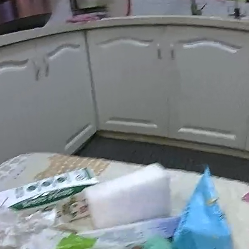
Distance from the white foam block seen at (129, 193) to the surface at (189, 146), in feet? Round it.

4 feet

Please compare the white foam block seen at (129, 193) and the surface at (245, 191) and say which is nearer to the camera.

the white foam block seen at (129, 193)

Is the camera more than 3 feet away from the surface at (189, 146)?

yes

